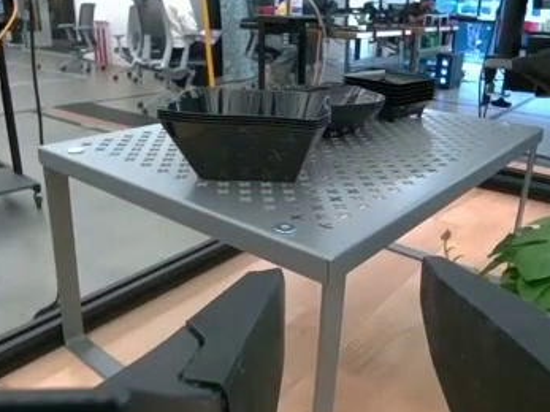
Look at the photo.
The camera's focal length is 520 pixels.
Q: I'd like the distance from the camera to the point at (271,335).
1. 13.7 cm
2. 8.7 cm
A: 2.
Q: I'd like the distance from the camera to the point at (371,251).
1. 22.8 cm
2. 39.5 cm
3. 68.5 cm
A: 1.
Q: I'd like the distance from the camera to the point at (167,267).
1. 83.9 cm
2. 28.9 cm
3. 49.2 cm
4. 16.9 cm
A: 3.
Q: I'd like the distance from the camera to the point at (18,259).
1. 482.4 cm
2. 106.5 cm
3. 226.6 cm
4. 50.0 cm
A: 3.
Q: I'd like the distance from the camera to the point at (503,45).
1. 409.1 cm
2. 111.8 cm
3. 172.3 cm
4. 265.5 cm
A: 2.
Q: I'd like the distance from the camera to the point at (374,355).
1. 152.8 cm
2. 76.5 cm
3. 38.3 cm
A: 3.
